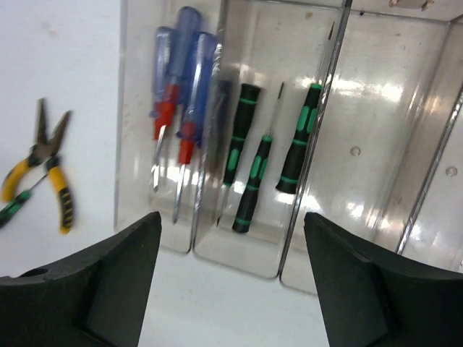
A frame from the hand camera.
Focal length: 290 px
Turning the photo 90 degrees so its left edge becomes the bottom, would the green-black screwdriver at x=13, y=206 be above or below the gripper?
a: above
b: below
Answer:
b
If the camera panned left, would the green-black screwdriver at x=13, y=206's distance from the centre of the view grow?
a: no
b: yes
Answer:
a
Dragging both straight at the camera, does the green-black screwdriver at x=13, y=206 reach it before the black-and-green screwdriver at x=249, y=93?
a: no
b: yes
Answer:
a
